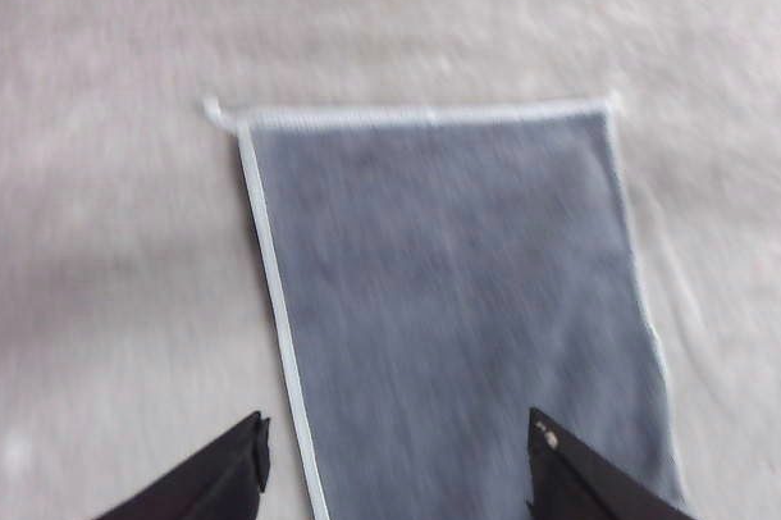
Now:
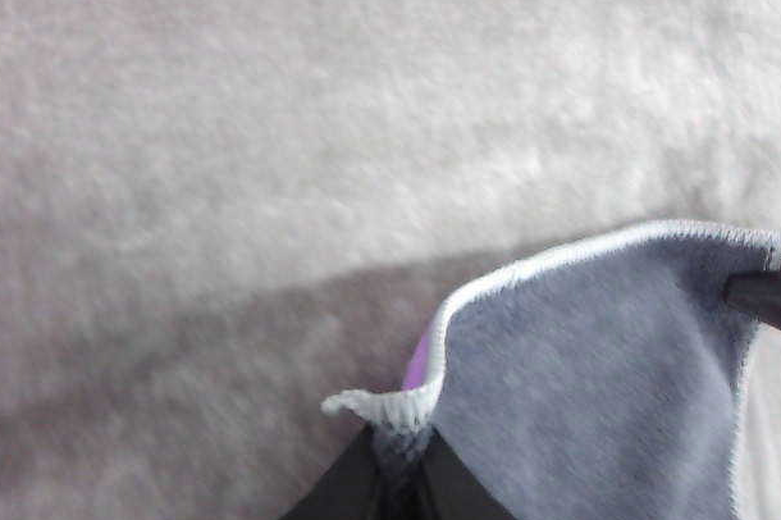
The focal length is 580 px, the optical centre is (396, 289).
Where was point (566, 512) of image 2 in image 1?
[473, 266]
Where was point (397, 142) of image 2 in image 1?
[348, 41]
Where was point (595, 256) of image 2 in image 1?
[494, 121]
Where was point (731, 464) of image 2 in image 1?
[630, 280]
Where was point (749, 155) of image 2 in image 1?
[643, 77]
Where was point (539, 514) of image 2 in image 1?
[452, 261]
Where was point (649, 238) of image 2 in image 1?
[539, 115]
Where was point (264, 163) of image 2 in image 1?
[273, 43]
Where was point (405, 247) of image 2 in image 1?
[355, 95]
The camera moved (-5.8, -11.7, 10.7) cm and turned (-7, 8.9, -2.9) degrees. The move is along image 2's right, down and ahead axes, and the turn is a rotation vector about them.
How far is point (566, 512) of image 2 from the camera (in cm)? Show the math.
Match in image 1: (473, 266)
Lens distortion: small
Corrected for the turn = (473, 266) rotated by (7, -8.9, 2.9) degrees = (386, 196)
Shift in y = 196 − 512 = -316 px
Pixels from centre = 196 − 289 = -93 px
Depth = (focal length × move down − pixels from centre × move ahead) / shift = (580 × (-11.7) − (-93) × 10.7) / (-316) = (-6786 − (-995.1)) / (-316) = -5790.9 / (-316) = 18.3 cm
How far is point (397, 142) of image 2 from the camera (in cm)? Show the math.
Match in image 1: (348, 41)
Lens distortion: small
Corrected for the turn = (348, 41) rotated by (7, -8.9, 2.9) degrees = (265, -60)
Shift in y = -60 − 142 = -202 px
Pixels from centre = -60 − 289 = -349 px
Depth = (focal length × move down − pixels from centre × move ahead) / shift = (580 × (-11.7) − (-349) × 10.7) / (-202) = (-6786 − (-3734.3)) / (-202) = -3051.7 / (-202) = 15.1 cm
